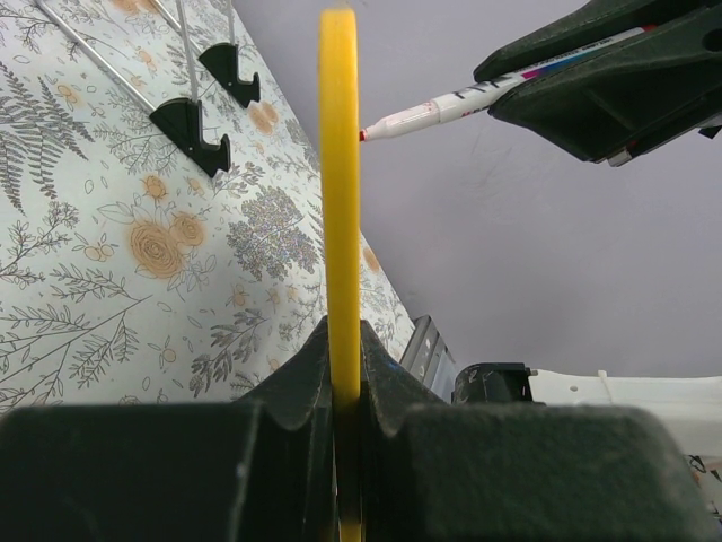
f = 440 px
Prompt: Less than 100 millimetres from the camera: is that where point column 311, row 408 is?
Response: yes

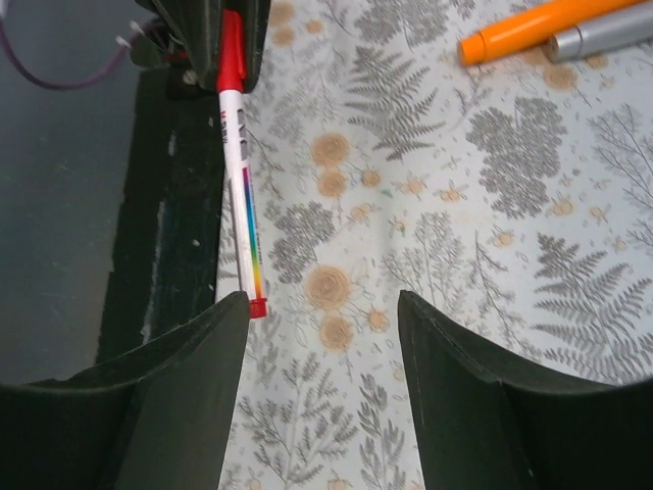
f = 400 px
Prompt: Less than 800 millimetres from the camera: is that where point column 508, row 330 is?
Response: yes

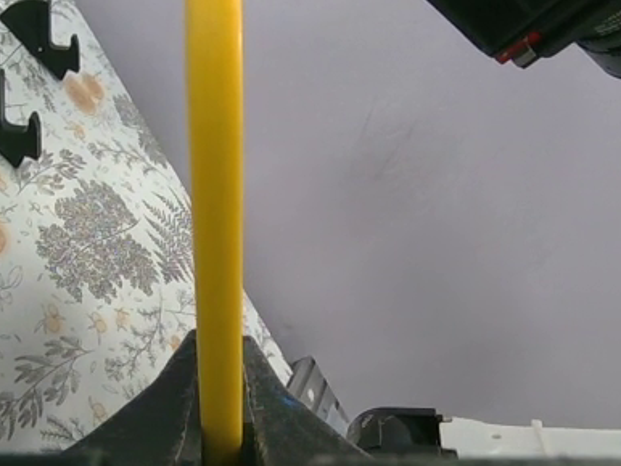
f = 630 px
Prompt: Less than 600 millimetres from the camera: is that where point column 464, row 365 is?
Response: no

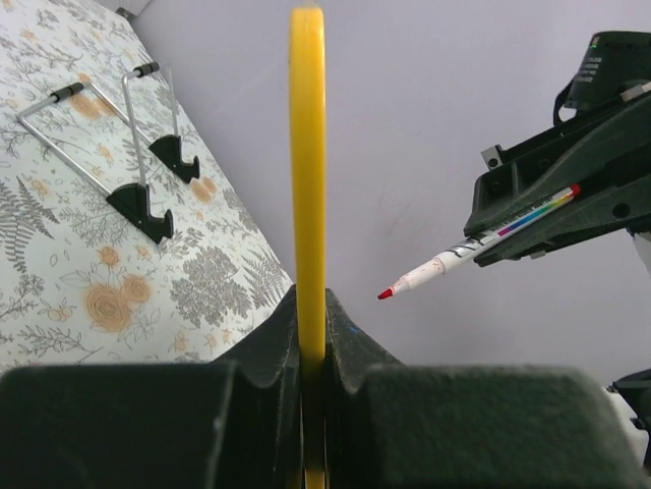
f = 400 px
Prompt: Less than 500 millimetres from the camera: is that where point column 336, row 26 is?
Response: no

